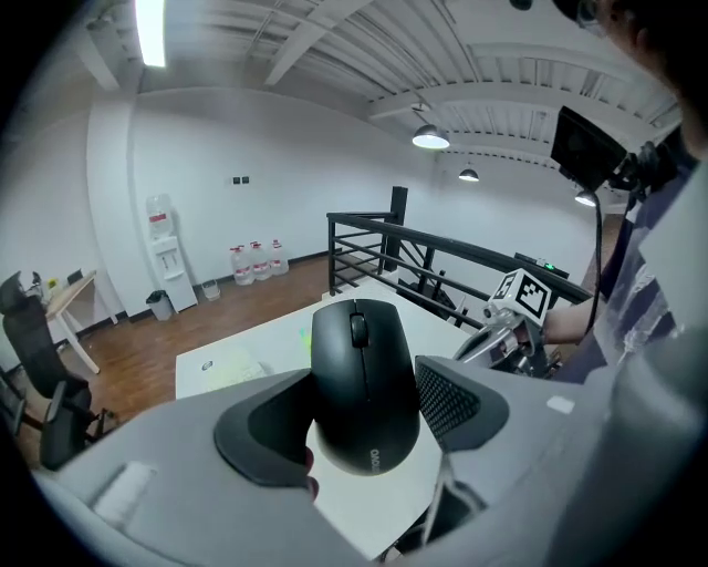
Q1. Tell me how far into the scene the black computer mouse located at <365, 387> sits, measured from the camera. In metres, please. Leave out the unit.
A1. 0.088

Q2. From this vantage point, how far off is point <350, 392>? In metres, please. Leave out the unit.
A2. 0.087

Q3. If I'm looking through this camera, how far away is point <235, 309>? In metres, please. Leave out the unit.
A3. 1.654

Q4. Say the depth of point <478, 205>. In metres, please. Leave out the unit.
A4. 3.757

Q5. What's the spatial distance between point <235, 309> and the black computer mouse located at <365, 387>? In metres, please. Leave out the unit.
A5. 2.126

